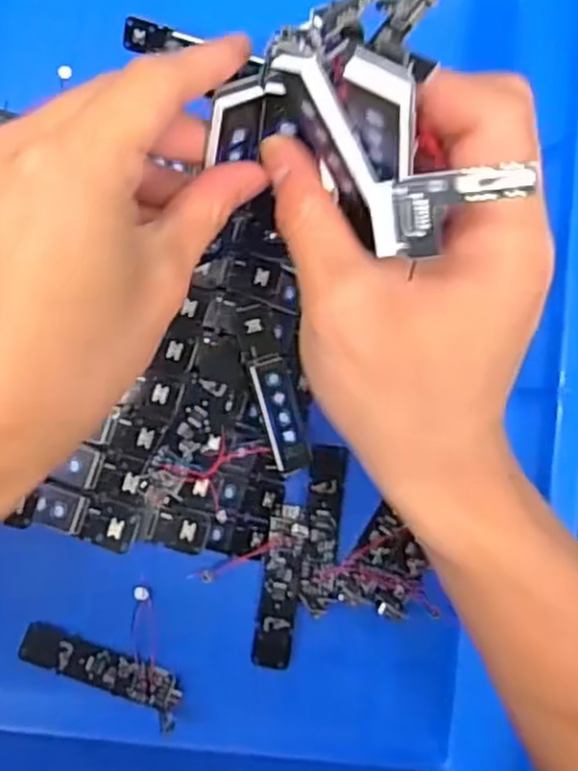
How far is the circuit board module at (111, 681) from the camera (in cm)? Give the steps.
Edge pixels: (25, 632), (180, 707)
Real size ≈ 8.3 cm
Apparent size = √((180 − 25)² + (707 − 632)²) = 172 px
Focal length ≈ 750 px
Depth = focal length × real size / apparent size = 750 × 8.3 / 172 = 36.2 cm
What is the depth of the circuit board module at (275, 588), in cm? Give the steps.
Edge pixels: (292, 506), (270, 670)
Real size ≈ 8.2 cm
Apparent size = √((292 − 270)² + (670 − 506)²) = 165 px
Depth = focal length × real size / apparent size = 750 × 8.2 / 165 = 37.3 cm
